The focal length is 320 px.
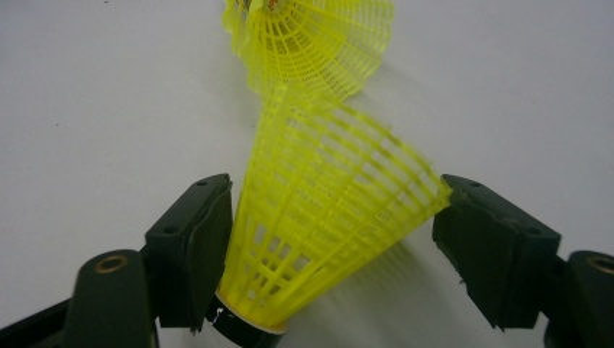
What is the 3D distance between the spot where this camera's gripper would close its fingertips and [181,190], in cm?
6.3

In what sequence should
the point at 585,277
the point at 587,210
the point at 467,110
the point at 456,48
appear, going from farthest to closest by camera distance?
the point at 456,48 > the point at 467,110 > the point at 587,210 > the point at 585,277

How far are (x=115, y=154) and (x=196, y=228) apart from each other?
0.098 m

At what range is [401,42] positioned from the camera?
0.173 meters

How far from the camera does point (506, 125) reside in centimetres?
14.3

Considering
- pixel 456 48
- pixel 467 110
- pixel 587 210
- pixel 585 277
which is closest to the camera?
pixel 585 277

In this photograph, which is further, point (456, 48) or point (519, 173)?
point (456, 48)

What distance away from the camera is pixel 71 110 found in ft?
0.506

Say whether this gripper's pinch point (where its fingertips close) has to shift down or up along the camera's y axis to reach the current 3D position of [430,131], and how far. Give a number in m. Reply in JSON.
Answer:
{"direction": "up", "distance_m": 0.026}

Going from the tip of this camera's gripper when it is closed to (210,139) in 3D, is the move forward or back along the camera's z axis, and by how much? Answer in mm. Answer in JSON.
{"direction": "forward", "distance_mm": 31}

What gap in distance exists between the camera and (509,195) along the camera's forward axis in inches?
4.94

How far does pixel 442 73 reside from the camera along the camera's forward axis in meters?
0.160

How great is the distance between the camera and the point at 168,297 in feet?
0.212

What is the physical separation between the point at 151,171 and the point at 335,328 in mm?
98

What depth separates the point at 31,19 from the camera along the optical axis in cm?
19.3

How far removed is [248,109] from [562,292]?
0.131m

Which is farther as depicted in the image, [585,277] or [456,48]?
[456,48]

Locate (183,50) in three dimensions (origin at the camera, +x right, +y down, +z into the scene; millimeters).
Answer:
(-69, -69, 174)

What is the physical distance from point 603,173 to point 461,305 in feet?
0.283

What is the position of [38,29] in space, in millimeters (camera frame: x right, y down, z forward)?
(-161, -86, 188)

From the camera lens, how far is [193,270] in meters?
0.065

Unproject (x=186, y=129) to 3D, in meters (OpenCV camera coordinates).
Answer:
(-0.056, -0.021, 0.147)

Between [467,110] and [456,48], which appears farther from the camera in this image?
[456,48]

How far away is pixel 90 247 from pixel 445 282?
0.433 feet

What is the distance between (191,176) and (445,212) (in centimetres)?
9.9

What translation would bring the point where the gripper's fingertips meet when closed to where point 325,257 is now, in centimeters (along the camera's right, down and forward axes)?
(-0.4, 1.5, -3.1)

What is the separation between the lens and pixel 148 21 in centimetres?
18.9
